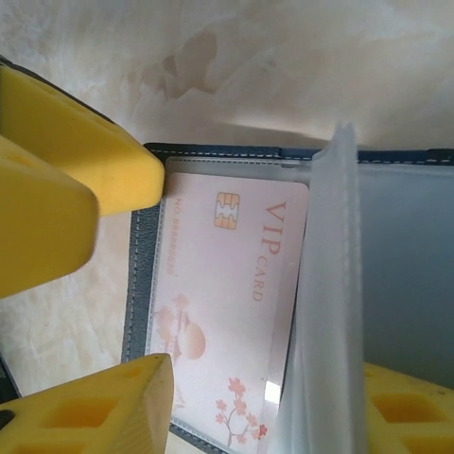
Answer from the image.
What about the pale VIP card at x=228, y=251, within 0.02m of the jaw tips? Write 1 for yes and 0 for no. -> 0
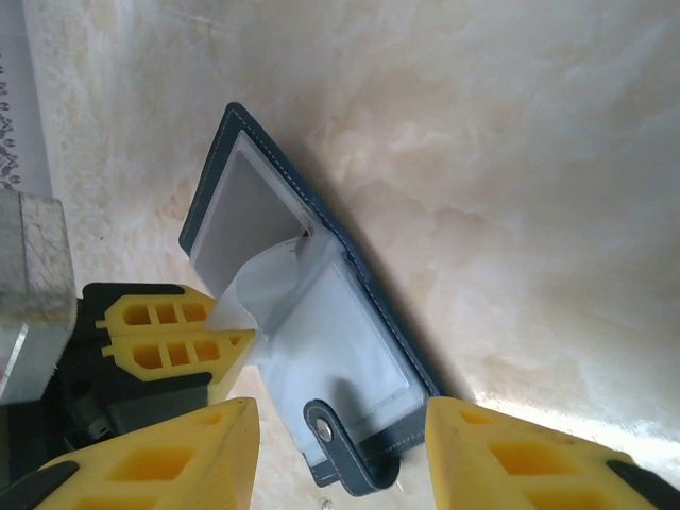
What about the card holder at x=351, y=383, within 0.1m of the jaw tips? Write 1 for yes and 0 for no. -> 1
